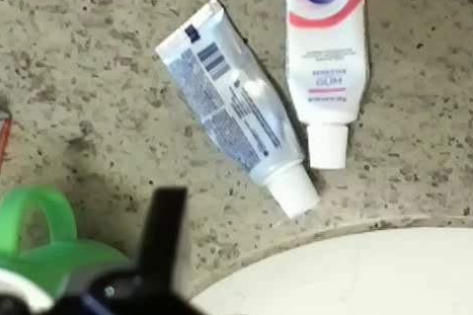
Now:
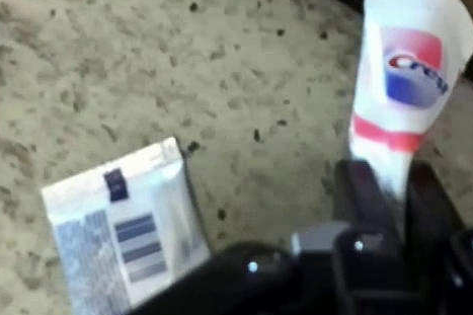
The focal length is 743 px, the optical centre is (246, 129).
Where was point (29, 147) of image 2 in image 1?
[135, 32]
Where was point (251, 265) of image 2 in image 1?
on the gripper
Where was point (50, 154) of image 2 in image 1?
[146, 33]
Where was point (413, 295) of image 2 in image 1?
on the gripper
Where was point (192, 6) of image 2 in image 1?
out of view
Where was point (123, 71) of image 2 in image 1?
out of view
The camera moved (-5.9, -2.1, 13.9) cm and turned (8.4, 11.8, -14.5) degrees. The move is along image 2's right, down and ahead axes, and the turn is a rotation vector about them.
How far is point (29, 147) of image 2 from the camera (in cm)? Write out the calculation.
In image 1: (135, 32)
Lens distortion: small
Without the rotation = (135, 32) rotated by (-8.4, -11.8, 14.5) degrees = (-9, 93)
Disparity in y = 93 - 147 = -54 px
Pixels from centre = 93 - 129 = -36 px
Depth = (focal length · move down - pixels from centre · move ahead) / disparity = (743 · (-2.1) - (-36) · 13.9) / (-54) = (-1560.3 - (-500.4)) / (-54) = -1059.9 / (-54) = 19.6 cm
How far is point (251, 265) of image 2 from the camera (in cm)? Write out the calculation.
In image 1: it moves with the camera, so can't triangulate
Estimated depth ≈ 11.8 cm
